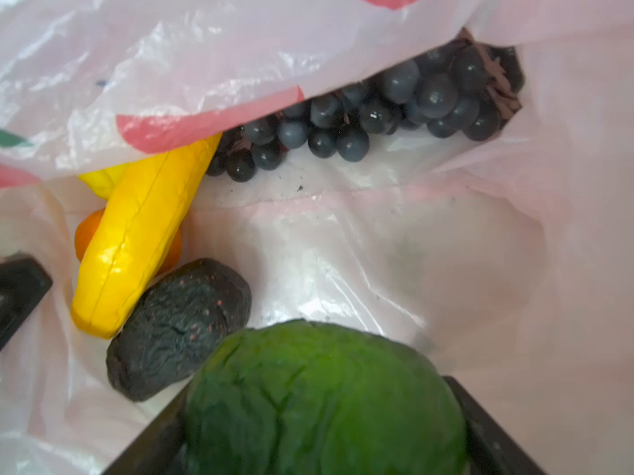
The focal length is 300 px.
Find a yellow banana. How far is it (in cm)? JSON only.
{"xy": [152, 194], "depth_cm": 13.4}
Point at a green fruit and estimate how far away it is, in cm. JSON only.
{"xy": [310, 397], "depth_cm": 6.2}
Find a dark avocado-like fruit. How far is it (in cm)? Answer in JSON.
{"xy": [191, 310], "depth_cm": 14.6}
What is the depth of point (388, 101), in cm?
14.5
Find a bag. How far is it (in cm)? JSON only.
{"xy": [57, 22], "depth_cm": 8.3}
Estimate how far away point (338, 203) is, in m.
0.188
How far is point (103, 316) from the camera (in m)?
0.143
